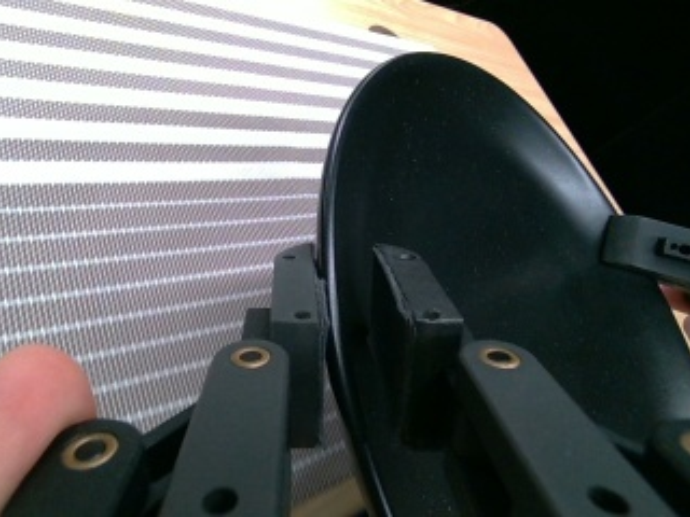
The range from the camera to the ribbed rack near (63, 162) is 19.1 centimeters.
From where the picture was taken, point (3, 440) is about 4.9 centimeters away.
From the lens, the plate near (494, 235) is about 20.8 centimeters away.
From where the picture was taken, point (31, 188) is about 17.8 centimeters away.
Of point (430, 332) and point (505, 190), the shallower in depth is point (430, 332).
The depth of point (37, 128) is 19.1 centimeters.
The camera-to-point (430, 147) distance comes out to 19.0 centimeters.
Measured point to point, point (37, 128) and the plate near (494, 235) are 20.4 centimeters apart.
